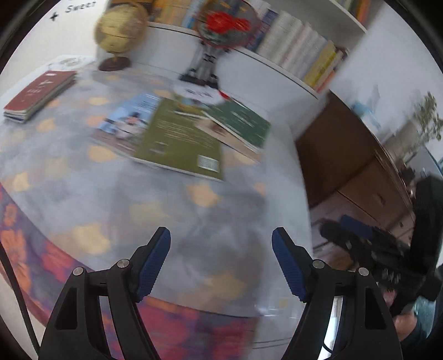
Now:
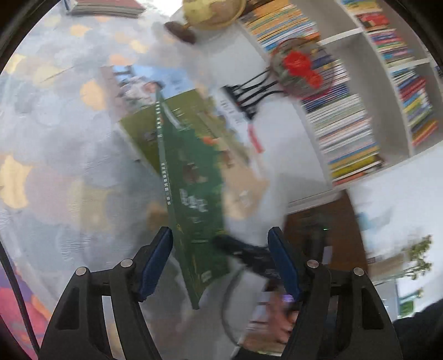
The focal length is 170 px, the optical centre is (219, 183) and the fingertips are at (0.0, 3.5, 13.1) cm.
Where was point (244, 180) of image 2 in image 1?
[242, 134]
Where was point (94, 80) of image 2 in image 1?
[92, 145]
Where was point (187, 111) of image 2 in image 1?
[168, 116]
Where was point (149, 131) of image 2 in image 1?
[156, 147]
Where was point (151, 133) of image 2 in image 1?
[158, 147]
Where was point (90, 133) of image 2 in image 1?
[120, 175]
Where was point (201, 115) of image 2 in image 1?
[179, 111]
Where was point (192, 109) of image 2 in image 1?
[170, 112]
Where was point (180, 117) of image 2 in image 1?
[168, 124]
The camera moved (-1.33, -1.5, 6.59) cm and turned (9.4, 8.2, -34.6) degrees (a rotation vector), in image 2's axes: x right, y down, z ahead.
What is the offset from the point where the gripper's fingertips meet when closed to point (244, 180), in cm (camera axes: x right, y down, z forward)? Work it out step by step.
Match in image 1: (242, 134)
Lens distortion: too large to triangulate
Estimated depth: about 34.9 cm
Right of the camera = (x - centre x) * depth / focal length = (244 - 219) * 34.9 / 170 = 5.1 cm
Down from the camera = (y - centre y) * depth / focal length = (180 - 183) * 34.9 / 170 = -0.6 cm
From the fingertips = (right, down, depth) - fingertips = (5.1, -0.6, 34.9) - (0.0, 3.5, 13.1) = (5.1, -4.1, 21.8) cm
Between the fingers? no
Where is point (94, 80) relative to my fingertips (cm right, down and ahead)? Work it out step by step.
Match in image 1: (92, 145)
Lens distortion: too large to triangulate
Estimated depth: about 14.9 cm
Right of the camera: about -17.0 cm
Down from the camera: about -14.0 cm
From the fingertips = (right, down, depth) - fingertips = (-17.0, -14.0, 14.9) - (0.0, 3.5, 13.1) = (-17.0, -17.5, 1.8) cm
Between the fingers? no
